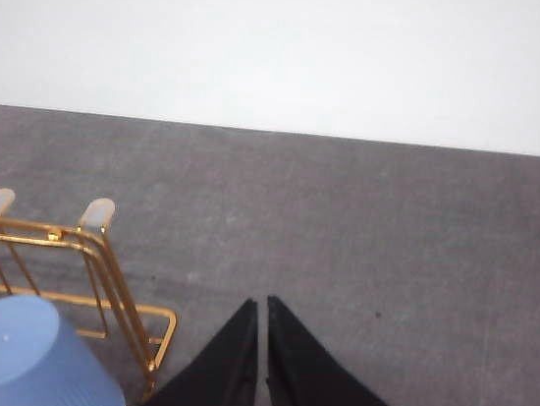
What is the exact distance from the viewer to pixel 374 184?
563 mm

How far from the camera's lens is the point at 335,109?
2.047 feet

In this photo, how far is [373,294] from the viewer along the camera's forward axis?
438 mm

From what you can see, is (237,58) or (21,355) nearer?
(21,355)

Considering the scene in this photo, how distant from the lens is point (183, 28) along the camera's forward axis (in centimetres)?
60.1

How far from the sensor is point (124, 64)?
0.652 m

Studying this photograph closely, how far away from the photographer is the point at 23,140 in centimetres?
64.9

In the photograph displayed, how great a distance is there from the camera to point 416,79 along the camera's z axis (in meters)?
0.578

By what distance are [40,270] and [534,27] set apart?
1.997ft

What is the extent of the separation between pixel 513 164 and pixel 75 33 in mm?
631

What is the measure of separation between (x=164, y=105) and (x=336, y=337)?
0.446 m

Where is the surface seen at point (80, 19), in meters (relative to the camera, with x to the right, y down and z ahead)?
(-0.267, -0.258, 0.624)

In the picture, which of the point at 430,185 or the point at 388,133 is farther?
the point at 388,133

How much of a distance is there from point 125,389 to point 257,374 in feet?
0.998

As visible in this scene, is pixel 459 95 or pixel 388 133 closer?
pixel 459 95

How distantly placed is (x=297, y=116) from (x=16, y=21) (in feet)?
1.417

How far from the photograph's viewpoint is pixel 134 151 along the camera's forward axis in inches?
24.56

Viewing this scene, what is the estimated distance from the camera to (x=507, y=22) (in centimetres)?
51.9

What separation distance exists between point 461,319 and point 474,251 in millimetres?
92

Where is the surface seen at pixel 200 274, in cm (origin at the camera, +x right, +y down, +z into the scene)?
(-7.2, 7.4, 45.8)

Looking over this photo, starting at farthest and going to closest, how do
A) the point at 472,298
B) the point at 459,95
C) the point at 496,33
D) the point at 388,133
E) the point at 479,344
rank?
the point at 388,133, the point at 459,95, the point at 496,33, the point at 472,298, the point at 479,344

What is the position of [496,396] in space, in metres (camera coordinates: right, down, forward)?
(0.182, 0.156, 0.361)

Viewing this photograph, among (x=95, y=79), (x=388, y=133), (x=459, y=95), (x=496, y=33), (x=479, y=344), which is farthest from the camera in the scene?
(x=95, y=79)
